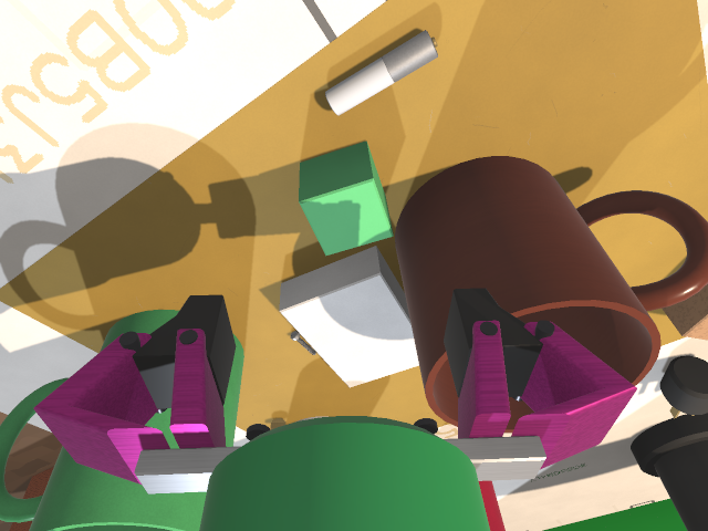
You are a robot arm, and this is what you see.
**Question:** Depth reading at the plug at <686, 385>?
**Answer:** 32.1 cm.

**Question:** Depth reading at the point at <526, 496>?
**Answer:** 50.9 cm.

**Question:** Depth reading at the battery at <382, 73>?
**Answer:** 17.5 cm.

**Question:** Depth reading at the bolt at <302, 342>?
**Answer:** 29.2 cm.

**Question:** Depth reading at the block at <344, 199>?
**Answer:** 18.7 cm.

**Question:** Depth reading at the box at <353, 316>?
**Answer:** 25.1 cm.

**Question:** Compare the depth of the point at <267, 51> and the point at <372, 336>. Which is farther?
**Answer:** The point at <372, 336>.

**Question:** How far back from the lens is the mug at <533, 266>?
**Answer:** Looks like 16.2 cm.

